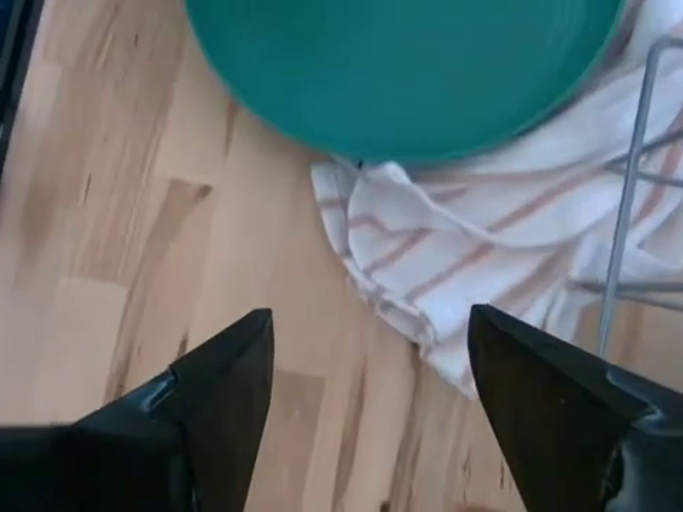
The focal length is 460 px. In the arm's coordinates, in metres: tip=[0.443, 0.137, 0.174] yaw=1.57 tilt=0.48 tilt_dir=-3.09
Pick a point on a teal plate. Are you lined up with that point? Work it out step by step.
Teal plate: at (410, 80)
Spot straight below the gripper: (352, 321)
Gap right in the image ≈ 0.035 m
Gap up in the image ≈ 0.142 m
Image right, in the arm's axes = (cos(yaw), sin(yaw)) = (cos(1.57), sin(1.57)) = (0.001, 1.000)
Image up, in the arm's axes = (-sin(yaw), cos(yaw)) = (-1.000, 0.001)
Move = gap right * image right + gap up * image up = 0.035 * (0.001, 1.000) + 0.142 * (-1.000, 0.001) = (-0.142, 0.035) m
Target = tip + move = (0.443, 0.137) + (-0.142, 0.035) = (0.301, 0.172) m
Distance to move = sqrt((-0.142)^2 + 0.035^2) = 0.146 m
Lined up (within 0.02 m)? 0.146 >= 0.02, so no
